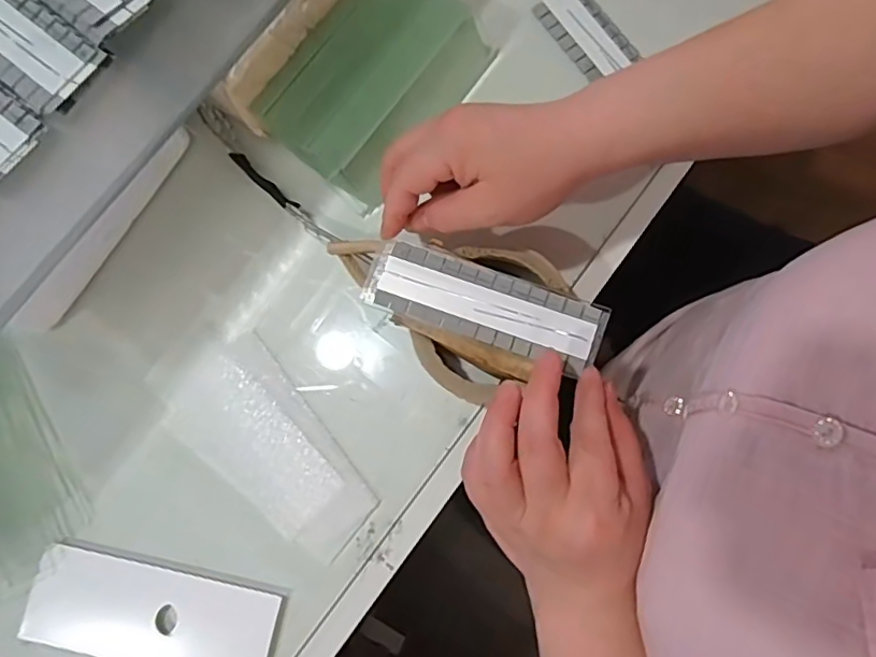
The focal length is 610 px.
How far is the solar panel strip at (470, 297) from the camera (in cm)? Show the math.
Edges: (372, 266), (598, 352)
Actual size ≈ 13.9 cm
Size in the image = sqrt((598 - 372)^2 + (352 - 266)^2) = 242 px
Depth = focal length * actual size / size in the image = 610 * 13.9 / 242 = 35.0 cm
